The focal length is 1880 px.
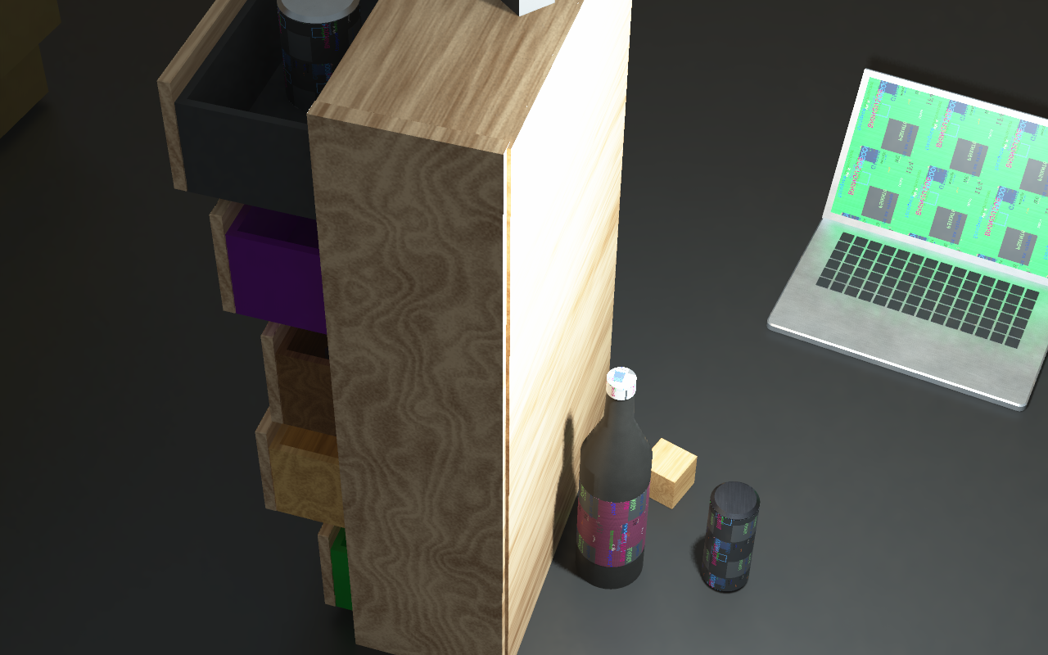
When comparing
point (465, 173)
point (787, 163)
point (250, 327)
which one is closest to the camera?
point (465, 173)

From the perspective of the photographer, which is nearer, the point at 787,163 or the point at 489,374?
the point at 489,374

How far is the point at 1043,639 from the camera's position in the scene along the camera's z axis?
203.4 cm

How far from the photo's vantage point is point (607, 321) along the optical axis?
2.108 meters

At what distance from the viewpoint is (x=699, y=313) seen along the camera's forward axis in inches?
93.87

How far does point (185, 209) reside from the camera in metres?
2.515

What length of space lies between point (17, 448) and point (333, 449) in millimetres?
448

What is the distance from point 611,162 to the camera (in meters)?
1.915

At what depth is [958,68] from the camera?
2.749m

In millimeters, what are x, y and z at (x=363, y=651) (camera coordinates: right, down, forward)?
(-173, 348, 2015)

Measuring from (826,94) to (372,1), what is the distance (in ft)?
3.386

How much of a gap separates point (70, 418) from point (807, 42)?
4.035ft

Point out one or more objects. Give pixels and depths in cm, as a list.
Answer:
- bottle (613, 490): 195.7 cm
- laptop (932, 243): 245.1 cm

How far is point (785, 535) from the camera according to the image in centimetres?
213.2

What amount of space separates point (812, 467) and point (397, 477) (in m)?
0.614

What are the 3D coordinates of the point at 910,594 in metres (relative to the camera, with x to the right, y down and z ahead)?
(0.427, 0.295, 2.076)

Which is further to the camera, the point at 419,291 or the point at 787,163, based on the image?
the point at 787,163

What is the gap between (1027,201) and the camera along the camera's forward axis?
7.865 ft
